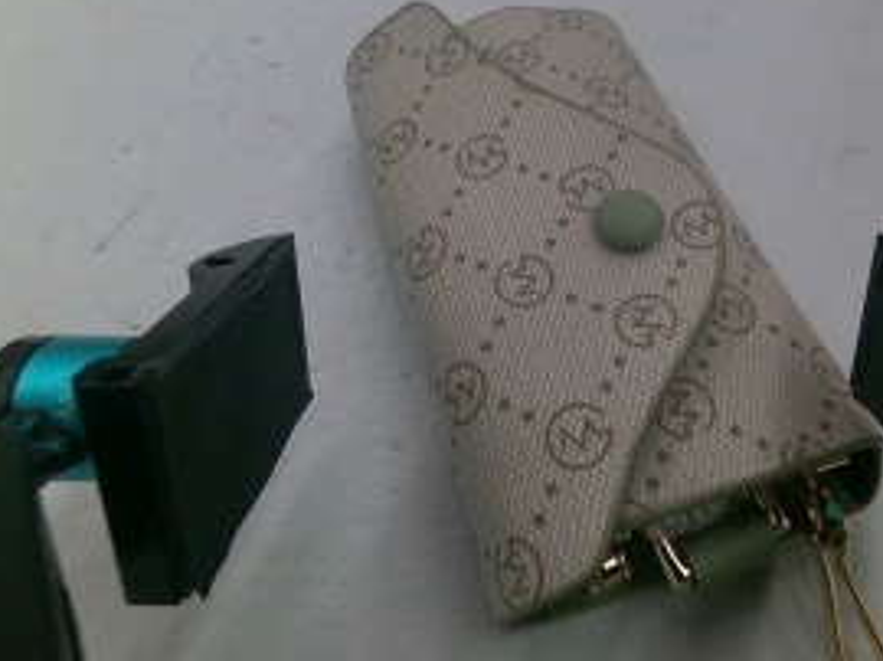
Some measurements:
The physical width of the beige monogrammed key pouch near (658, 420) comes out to 55 millimeters.
